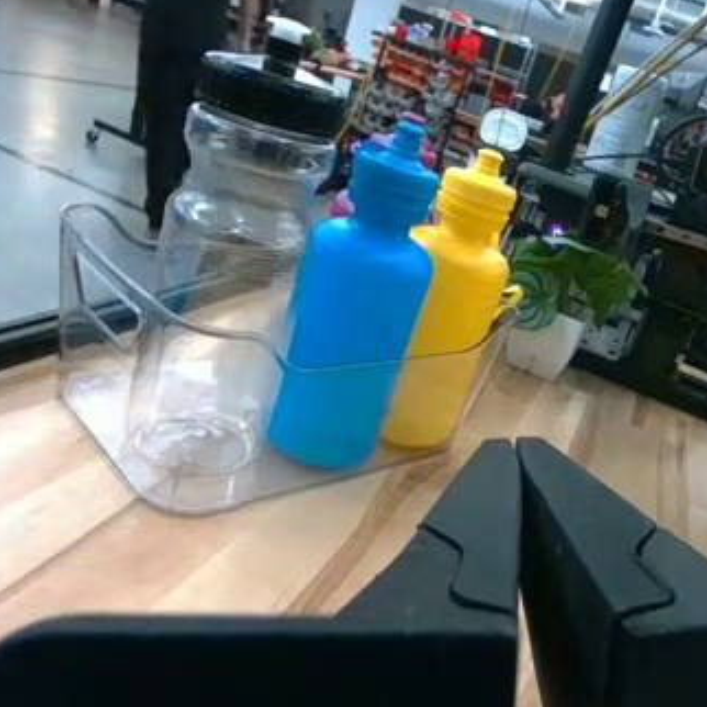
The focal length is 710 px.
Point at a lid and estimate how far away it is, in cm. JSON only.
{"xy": [293, 104], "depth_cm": 30.8}
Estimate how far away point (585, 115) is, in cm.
109.7
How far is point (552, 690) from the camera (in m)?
0.08
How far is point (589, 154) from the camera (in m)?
1.22
